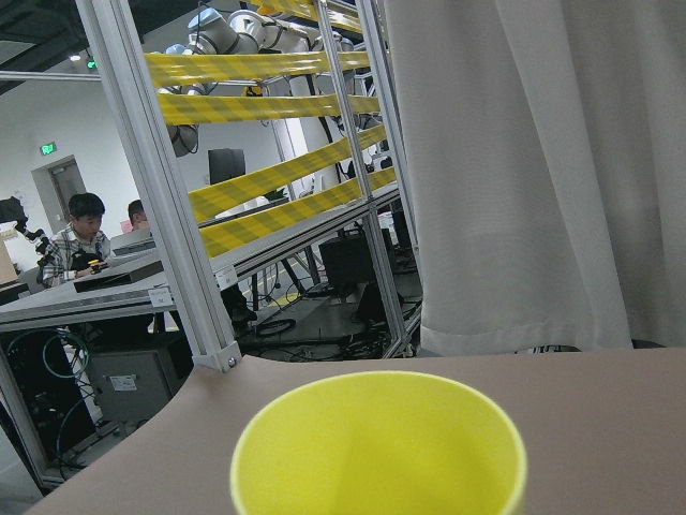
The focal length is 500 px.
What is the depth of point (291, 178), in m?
1.818
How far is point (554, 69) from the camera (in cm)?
75.5
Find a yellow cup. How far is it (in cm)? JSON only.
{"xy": [366, 442], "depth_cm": 16.2}
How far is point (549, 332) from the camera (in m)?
0.932
